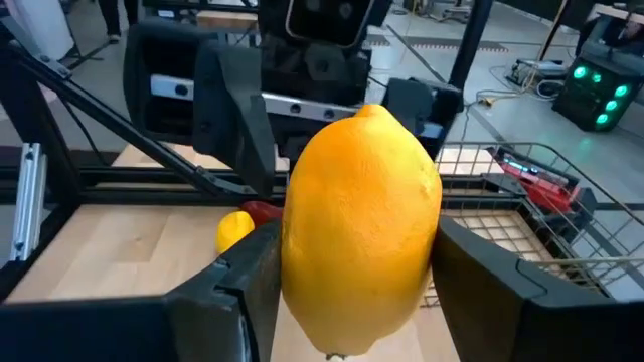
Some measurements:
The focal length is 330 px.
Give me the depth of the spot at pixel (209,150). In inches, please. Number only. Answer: 6.6
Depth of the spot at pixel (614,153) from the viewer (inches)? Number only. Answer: 103.5
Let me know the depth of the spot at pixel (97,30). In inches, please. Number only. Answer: 144.3
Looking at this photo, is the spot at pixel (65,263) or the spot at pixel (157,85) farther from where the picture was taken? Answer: spot at pixel (65,263)
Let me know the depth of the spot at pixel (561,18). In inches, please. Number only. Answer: 141.3
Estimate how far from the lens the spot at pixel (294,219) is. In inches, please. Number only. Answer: 3.8
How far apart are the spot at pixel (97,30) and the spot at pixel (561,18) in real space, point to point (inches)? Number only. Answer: 205.4
